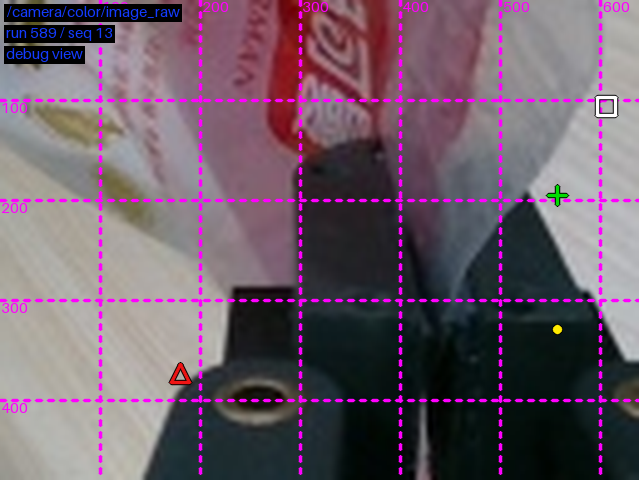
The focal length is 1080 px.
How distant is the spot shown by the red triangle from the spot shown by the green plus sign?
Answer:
Roughly 127 mm
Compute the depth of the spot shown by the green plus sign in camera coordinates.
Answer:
Roughly 336 mm
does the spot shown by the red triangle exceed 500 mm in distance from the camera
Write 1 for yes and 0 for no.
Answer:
0
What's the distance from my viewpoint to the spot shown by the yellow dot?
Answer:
Roughly 79 mm
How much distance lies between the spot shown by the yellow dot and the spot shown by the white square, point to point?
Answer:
Roughly 292 mm
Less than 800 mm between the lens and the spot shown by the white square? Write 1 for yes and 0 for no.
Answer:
1
